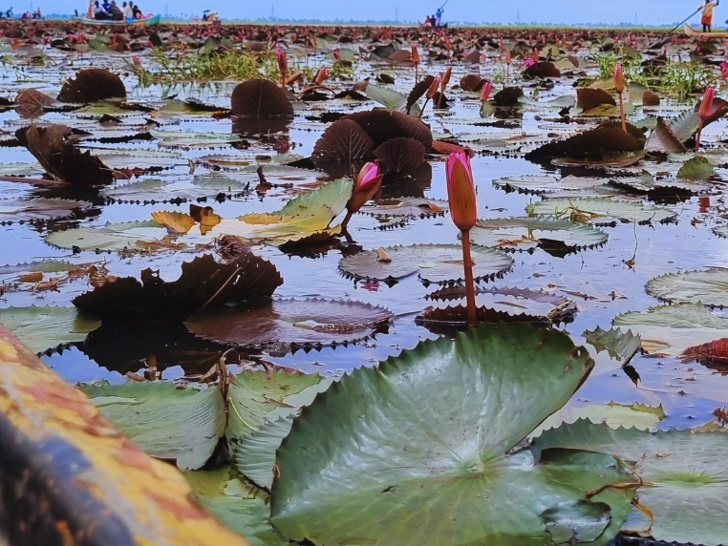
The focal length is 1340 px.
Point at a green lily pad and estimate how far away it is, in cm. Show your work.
Pixel: (449, 461)
Edge pixels: (278, 476), (612, 458)
Size in pixels = sqrt((612 - 278)**2 + (476 - 458)**2) = 334 px
True size ~ 25.4 cm
Distance from the camera = focal length * true size / size in pixels = 1340 * 25.4 / 334 = 101.9 cm
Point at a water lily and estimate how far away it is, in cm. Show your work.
Pixel: (463, 219)
Edge pixels: (456, 154), (473, 325)
Size in pixels = sqrt((473 - 456)**2 + (325 - 154)**2) = 172 px
True size ~ 15.5 cm
Distance from the camera = focal length * true size / size in pixels = 1340 * 15.5 / 172 = 120.8 cm
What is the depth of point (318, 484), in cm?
98.2
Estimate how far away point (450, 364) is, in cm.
109.6
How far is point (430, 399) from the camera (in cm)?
107.6
